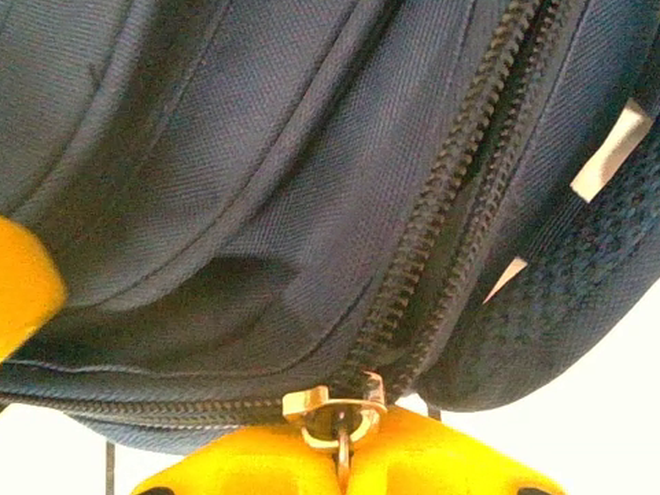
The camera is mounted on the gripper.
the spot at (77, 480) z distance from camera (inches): 6.7
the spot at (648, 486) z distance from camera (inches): 5.4
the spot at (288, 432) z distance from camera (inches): 3.1
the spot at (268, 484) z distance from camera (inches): 2.8
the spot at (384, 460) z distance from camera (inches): 2.8
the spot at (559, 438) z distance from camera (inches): 5.6
